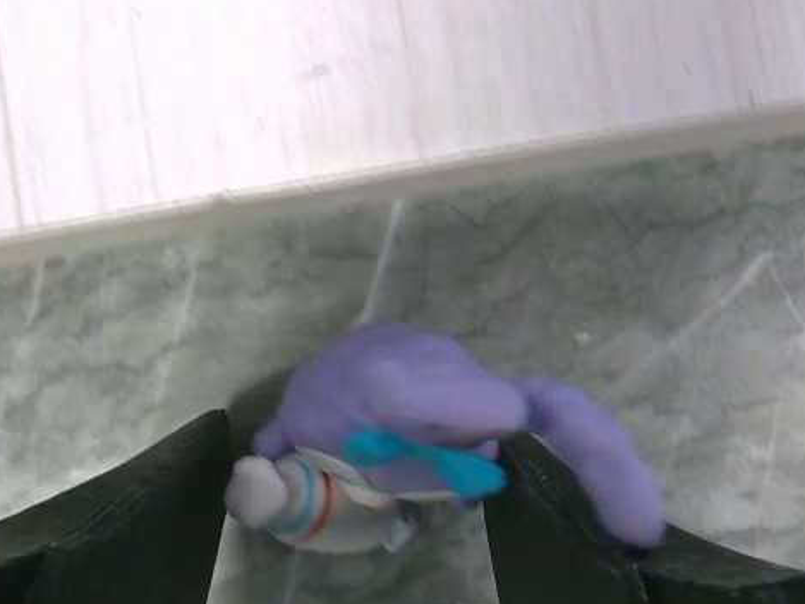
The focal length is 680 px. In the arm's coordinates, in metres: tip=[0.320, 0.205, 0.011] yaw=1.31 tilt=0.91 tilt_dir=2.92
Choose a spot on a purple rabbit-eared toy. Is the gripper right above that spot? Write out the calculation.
Purple rabbit-eared toy: pixel (400, 380)
Spot straight below the gripper: (353, 430)
Gap right in the picture ≈ 0.012 m
Gap up in the picture ≈ 0.013 m
Picture right, in the arm's axes = (cos(yaw), sin(yaw)) = (cos(1.31), sin(1.31)) = (0.258, 0.966)
Picture up, in the arm's axes = (-sin(yaw), cos(yaw)) = (-0.966, 0.258)
Move = gap right * picture right + gap up * picture up = 0.012 * (0.258, 0.966) + 0.013 * (-0.966, 0.258) = (-0.009, 0.015) m
New position = tip + move = (0.320, 0.205) + (-0.009, 0.015) = (0.311, 0.220) m
Distance to move = sqrt((-0.009)^2 + 0.015^2) = 0.017 m
Lined up (within 0.02 m)? 0.017 < 0.02, so yes
